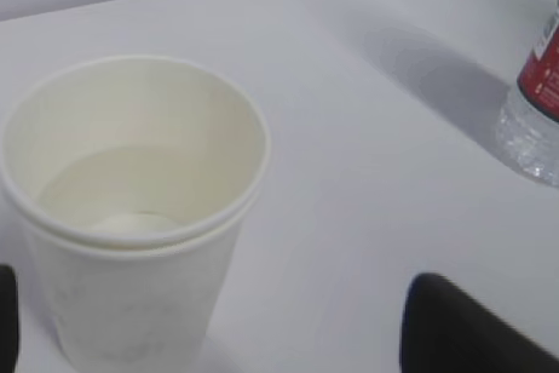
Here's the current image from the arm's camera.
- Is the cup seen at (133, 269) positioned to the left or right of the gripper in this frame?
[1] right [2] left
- [2] left
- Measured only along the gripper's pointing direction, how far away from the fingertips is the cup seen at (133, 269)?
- 14 mm
